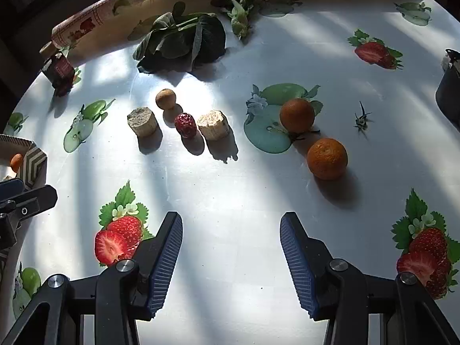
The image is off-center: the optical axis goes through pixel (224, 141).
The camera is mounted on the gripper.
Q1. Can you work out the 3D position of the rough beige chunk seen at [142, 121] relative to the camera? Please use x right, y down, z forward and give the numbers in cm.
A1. (-9.0, -3.8, 24.7)

